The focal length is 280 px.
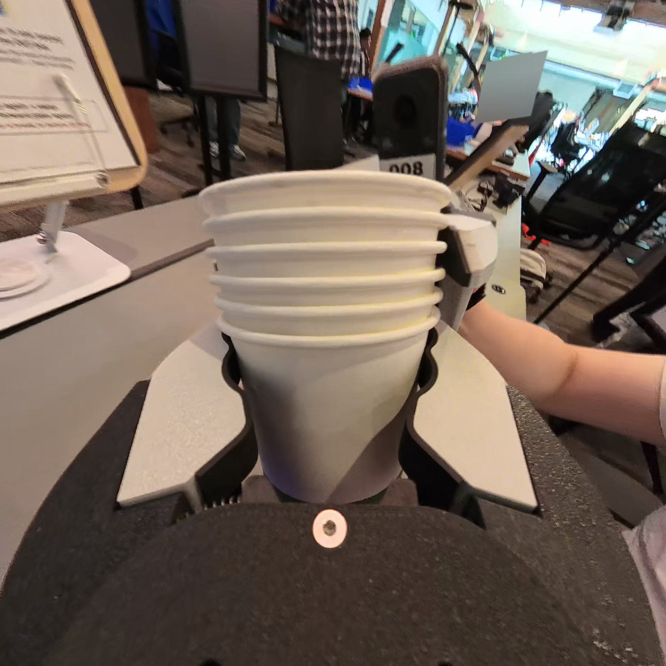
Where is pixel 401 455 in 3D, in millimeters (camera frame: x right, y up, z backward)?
(19, -34, -78)

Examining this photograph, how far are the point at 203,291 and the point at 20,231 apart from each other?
182.5 cm

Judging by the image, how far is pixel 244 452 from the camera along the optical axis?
71 mm

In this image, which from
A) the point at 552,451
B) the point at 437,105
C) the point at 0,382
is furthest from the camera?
the point at 0,382

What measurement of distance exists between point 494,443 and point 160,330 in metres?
0.385

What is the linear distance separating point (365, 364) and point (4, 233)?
220.0cm

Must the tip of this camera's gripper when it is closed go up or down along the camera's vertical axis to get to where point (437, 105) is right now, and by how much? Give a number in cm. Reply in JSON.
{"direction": "up", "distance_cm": 12.9}

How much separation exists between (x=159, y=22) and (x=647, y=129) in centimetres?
383.8

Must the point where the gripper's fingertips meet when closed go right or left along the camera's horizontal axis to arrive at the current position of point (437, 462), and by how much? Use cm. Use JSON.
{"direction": "right", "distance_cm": 2.5}

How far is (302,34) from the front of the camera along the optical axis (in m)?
2.082

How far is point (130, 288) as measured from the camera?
39.2 centimetres

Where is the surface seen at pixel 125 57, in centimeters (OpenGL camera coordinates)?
(-56.6, 75.3, -76.3)

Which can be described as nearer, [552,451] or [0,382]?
[552,451]

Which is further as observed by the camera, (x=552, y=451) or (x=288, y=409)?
(x=288, y=409)

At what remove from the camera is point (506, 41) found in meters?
4.699

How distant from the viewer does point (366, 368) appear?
0.087 meters

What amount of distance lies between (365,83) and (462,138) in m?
3.054

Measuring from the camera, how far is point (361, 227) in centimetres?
7.2

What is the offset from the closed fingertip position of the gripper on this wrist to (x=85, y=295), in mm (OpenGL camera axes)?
(-318, 41, -215)

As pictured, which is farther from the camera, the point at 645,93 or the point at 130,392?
the point at 645,93

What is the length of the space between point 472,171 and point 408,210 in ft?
3.047

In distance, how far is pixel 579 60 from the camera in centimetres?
448.3

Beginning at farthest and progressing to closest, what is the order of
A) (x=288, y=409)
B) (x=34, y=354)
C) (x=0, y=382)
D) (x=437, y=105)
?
(x=34, y=354) > (x=0, y=382) > (x=437, y=105) > (x=288, y=409)

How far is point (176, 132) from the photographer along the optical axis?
10.012 ft

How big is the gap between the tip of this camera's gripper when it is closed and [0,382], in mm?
349

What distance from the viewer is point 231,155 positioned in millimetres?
2919

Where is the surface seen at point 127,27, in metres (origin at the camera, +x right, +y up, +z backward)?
(-0.541, 0.803, -0.734)
